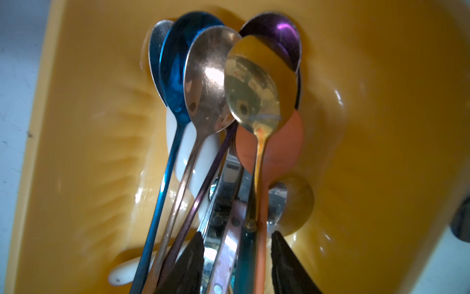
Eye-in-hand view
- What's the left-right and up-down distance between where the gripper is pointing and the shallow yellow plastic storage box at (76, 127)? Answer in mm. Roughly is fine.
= 74 to the left, 61 up
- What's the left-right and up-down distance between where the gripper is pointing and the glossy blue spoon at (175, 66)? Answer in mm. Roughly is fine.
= 34 to the left, 84 up
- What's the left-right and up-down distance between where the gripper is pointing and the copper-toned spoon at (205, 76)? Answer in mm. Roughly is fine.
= 17 to the left, 79 up
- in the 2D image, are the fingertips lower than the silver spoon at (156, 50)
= yes
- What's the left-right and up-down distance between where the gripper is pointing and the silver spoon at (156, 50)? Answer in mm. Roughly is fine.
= 44 to the left, 91 up
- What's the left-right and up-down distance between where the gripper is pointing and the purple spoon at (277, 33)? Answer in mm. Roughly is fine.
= 22 to the right, 99 up
